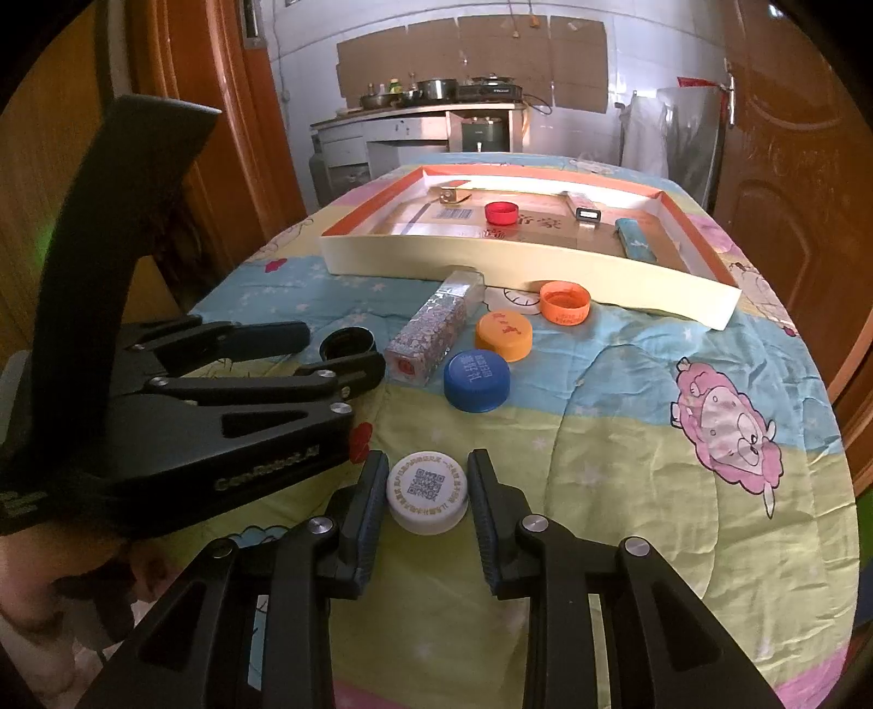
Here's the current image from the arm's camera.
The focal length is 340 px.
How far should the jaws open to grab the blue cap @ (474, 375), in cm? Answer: ~3 cm
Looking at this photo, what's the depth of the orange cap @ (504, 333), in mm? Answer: ~162 mm
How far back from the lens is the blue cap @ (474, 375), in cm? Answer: ~14 cm
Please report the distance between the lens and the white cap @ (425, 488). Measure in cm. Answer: ~11 cm
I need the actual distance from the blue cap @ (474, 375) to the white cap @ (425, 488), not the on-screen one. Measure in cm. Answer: ~5 cm
